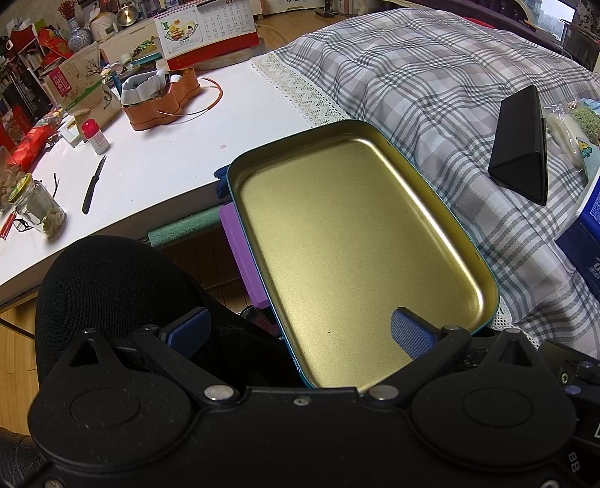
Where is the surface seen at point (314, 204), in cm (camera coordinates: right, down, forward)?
(1.3, -4.7, 31.7)

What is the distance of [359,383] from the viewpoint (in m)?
0.215

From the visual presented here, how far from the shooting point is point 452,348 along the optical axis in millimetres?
77

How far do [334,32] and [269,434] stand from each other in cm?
63.9

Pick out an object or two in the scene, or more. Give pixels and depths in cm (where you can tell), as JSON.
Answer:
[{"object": "glass jar", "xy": [39, 208]}, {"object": "knife", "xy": [93, 184], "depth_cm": 41.1}, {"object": "empty tin tray", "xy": [352, 240], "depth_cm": 28.9}, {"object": "plaid bed cover", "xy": [431, 75], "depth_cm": 31.8}, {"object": "orange box", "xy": [161, 101], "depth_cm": 43.6}, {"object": "purple block", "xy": [240, 247]}]

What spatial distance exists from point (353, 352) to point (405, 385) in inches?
7.09

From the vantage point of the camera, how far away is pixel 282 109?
453mm

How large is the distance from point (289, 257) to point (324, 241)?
4.0 cm

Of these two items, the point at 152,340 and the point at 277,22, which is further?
the point at 277,22

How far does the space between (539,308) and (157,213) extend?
48.3 cm

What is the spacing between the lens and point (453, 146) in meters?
0.267

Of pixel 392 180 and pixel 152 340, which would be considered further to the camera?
pixel 392 180

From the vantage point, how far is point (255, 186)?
13.42 inches

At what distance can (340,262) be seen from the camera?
0.909ft

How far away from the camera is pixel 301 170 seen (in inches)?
13.61

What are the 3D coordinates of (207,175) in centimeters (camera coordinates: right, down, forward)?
(-13.9, -10.1, 38.1)

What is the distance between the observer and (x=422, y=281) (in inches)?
10.19

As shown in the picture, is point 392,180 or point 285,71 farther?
point 285,71
